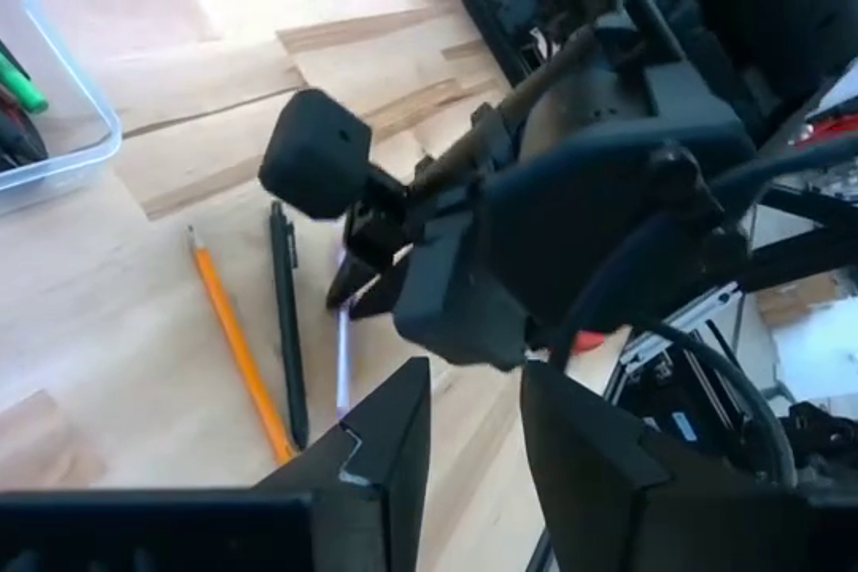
Prompt: Would nudging the camera leftward bring the green pen at pixel column 15, row 80 closer to the middle of the view? Answer in JSON.
Response: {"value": "yes"}

Prompt: Coming at the orange pencil at pixel column 275, row 429 from the same side as the green pen at pixel column 15, row 80: is that the left or right in the camera image? Answer in JSON.
Response: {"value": "left"}

Prompt: Seen from the wrist camera, should the robot steer its gripper right or left to approach the orange pencil at pixel column 275, row 429? Answer in JSON.
Response: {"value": "left"}

